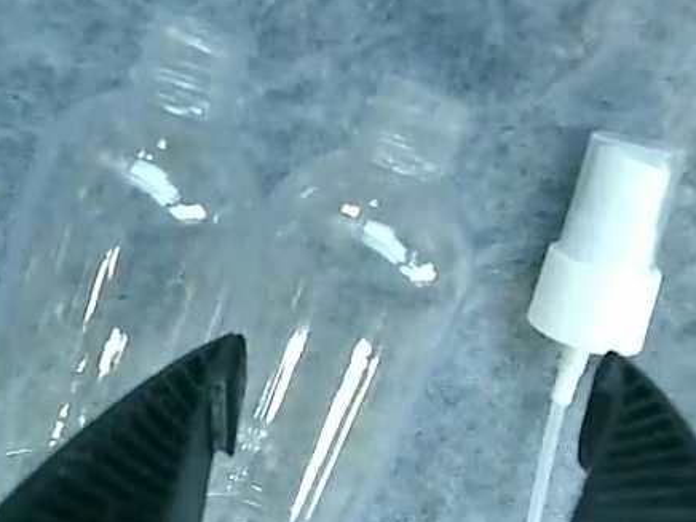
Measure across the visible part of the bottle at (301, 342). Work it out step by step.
Actual size ≈ 4.8 cm
Edge pixels: (225, 315), (420, 386)
Size in the image = √((420 − 225)² + (386 − 315)²) = 208 px
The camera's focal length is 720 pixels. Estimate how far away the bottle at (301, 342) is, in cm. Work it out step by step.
Distance from the camera = focal length × actual size / size in the image = 720 × 4.8 / 208 = 16.6 cm
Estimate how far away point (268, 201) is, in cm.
15.3
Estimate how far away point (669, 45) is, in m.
0.141
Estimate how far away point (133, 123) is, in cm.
14.9
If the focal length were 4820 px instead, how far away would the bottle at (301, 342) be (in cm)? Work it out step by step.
Distance from the camera = focal length × actual size / size in the image = 4820 × 4.8 / 208 = 111.2 cm
